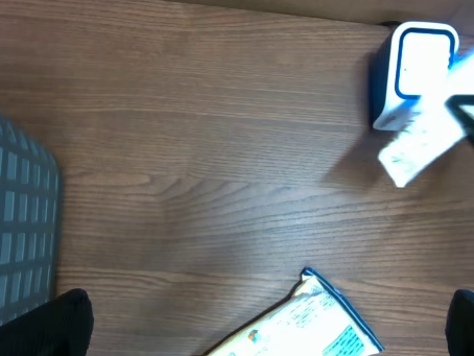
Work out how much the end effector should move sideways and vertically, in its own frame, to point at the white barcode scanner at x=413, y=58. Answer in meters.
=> The gripper should go 0.185 meters to the right and 0.033 meters up.
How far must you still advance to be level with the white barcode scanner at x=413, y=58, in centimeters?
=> The white barcode scanner at x=413, y=58 is 37.4 centimeters ahead.
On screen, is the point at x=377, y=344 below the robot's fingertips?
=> Yes.
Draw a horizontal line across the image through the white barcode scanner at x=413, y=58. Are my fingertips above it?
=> No.
